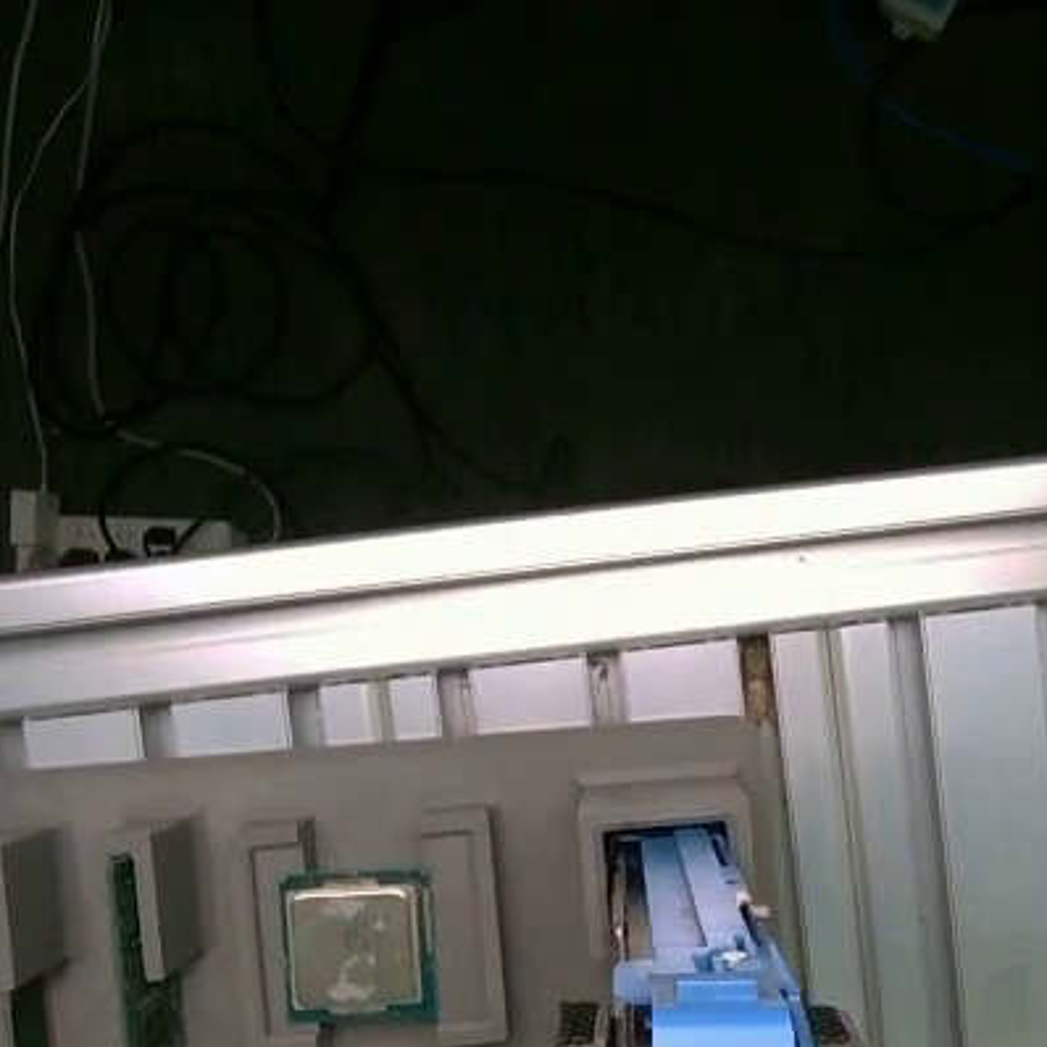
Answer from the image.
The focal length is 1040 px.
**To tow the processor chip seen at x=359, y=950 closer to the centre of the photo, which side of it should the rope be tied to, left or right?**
Right

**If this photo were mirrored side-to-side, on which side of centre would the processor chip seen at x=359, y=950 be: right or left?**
Right

